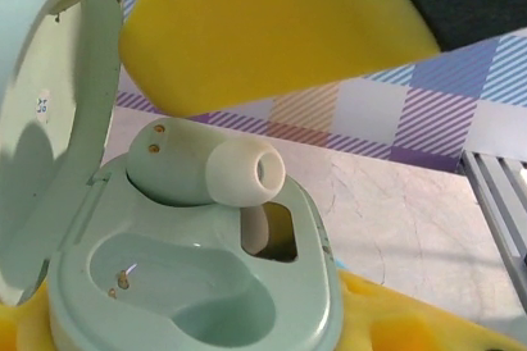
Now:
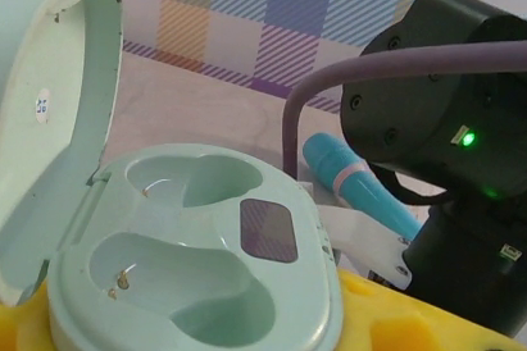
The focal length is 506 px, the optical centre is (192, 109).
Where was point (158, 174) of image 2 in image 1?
moved
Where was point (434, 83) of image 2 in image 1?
moved
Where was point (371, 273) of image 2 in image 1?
hidden
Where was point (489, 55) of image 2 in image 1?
moved
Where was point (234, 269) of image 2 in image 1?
moved
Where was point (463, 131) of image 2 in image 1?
hidden
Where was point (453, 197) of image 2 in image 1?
hidden
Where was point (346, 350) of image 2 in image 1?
on the gripper
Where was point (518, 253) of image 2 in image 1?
hidden
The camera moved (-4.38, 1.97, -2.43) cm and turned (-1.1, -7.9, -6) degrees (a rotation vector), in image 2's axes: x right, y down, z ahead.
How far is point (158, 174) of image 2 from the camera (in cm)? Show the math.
Same point in image 1: it moved, so can't triangulate
Estimated depth ≈ 9.6 cm
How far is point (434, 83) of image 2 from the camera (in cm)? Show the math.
Same point in image 1: it moved, so can't triangulate
Estimated depth ≈ 16.9 cm
